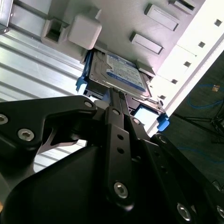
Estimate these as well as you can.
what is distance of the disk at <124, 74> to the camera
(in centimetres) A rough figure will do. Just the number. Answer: 26
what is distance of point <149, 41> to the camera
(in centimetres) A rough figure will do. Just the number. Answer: 31
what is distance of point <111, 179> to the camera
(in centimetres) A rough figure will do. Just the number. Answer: 7
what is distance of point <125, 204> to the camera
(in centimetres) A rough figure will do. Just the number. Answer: 6
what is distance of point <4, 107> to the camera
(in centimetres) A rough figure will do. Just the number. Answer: 8
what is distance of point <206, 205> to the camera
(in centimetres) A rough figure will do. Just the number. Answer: 8
